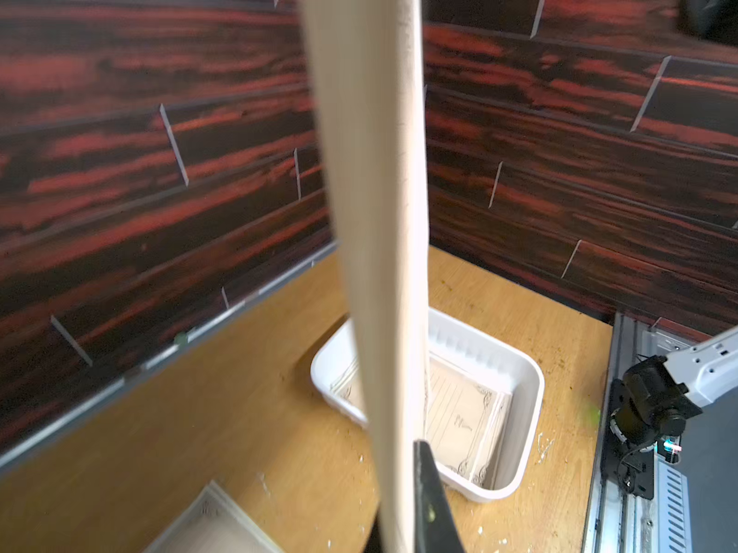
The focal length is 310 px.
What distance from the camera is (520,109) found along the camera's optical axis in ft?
2.028

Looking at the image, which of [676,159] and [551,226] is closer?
[676,159]

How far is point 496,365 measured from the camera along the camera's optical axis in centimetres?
55.4

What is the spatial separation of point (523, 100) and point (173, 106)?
0.616m

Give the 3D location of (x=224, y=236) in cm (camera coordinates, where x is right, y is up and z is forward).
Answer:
(-26.8, 7.0, 62.6)

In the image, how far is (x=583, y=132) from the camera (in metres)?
0.565

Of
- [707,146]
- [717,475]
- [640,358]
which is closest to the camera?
[717,475]

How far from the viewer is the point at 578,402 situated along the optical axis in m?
0.525

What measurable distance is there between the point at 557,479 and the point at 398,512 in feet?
1.721

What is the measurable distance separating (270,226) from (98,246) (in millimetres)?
283

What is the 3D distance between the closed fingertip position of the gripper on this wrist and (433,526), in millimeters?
29

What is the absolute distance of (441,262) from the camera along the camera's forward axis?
2.714 feet

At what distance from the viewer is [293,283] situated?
0.761 m

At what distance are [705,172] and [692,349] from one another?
1.036ft

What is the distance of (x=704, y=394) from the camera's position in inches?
14.12

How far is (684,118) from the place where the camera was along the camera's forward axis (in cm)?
46.7

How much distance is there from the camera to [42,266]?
1.442 ft

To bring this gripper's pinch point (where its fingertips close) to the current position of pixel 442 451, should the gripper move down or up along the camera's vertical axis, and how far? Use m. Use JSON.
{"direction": "down", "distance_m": 0.204}

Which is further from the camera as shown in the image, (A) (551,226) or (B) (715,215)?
(A) (551,226)

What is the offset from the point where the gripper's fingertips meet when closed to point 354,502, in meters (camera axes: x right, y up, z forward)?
(-0.030, -0.241, 0.336)

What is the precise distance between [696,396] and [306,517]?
1.785 ft

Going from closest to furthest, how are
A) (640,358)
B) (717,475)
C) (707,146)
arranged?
(717,475) < (707,146) < (640,358)

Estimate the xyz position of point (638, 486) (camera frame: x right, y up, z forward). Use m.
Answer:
(0.401, -0.295, 0.412)

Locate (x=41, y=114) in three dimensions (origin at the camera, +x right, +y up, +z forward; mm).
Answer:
(-354, 166, 389)

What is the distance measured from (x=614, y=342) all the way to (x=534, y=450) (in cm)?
32.5

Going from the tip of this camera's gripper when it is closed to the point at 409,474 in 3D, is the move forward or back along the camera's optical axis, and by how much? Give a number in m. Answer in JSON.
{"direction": "back", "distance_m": 0.037}

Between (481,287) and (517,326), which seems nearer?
(517,326)
